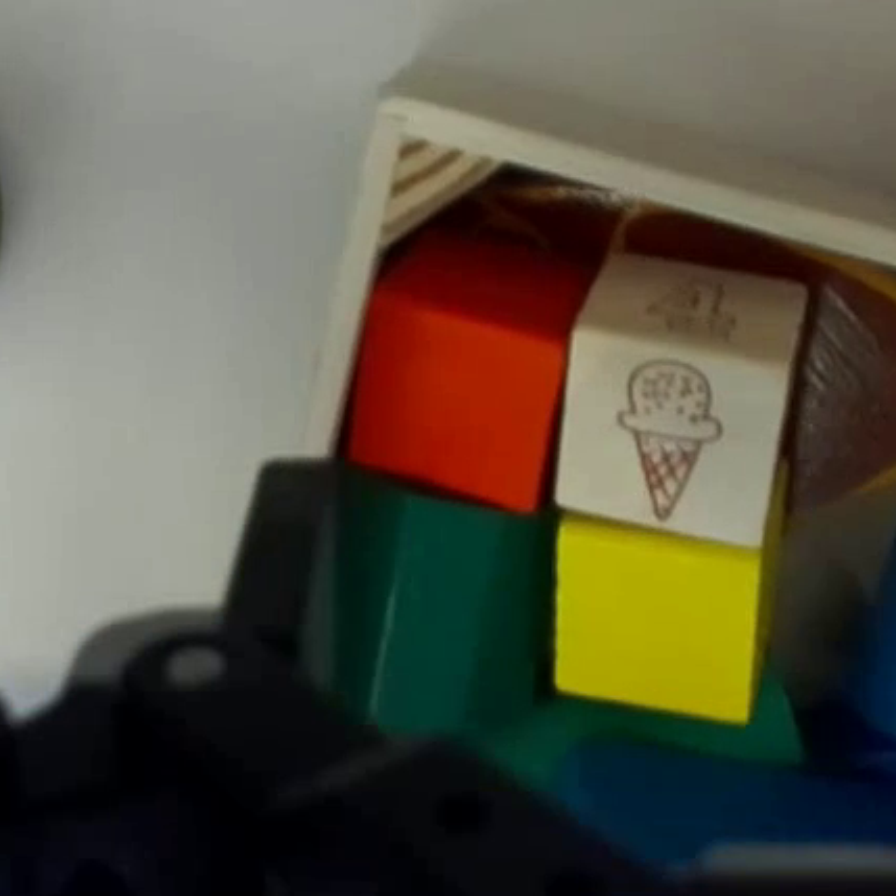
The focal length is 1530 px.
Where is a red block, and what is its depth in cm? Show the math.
Position in the image: (458, 379)
Edges: (437, 490), (490, 243)
Span in pixels = √((490 − 437)² + (490 − 243)²) = 253 px
Physical span ≈ 3.8 cm
Depth = focal length × physical span / span in pixels = 1530 × 3.8 / 253 = 23.0 cm
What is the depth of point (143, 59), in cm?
24.8
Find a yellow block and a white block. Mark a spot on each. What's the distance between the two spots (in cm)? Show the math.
Yellow block: pixel (663, 598), depth ≈ 22.1 cm
White block: pixel (681, 364), depth ≈ 20.9 cm
Gap across the image ≈ 3.4 cm
Depth gap = 22.1 − 20.9 = 1.2 cm
Distance = √(gap across the image² + depth gap²) = √(3.4² + 1.2²) = 3.6 cm
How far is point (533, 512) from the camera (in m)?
0.225
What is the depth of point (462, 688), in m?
0.232
